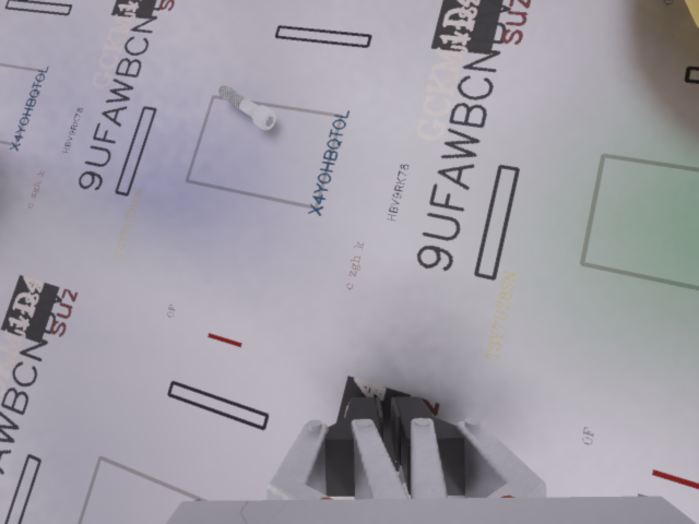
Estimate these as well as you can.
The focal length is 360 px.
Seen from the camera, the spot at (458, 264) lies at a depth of 14.5 cm.
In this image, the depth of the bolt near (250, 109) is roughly 16.4 cm.
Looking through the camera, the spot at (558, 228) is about 14.0 cm away.
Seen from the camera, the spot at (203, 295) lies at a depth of 16.3 cm.
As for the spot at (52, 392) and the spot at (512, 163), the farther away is the spot at (52, 392).
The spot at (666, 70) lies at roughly 14.1 cm from the camera.
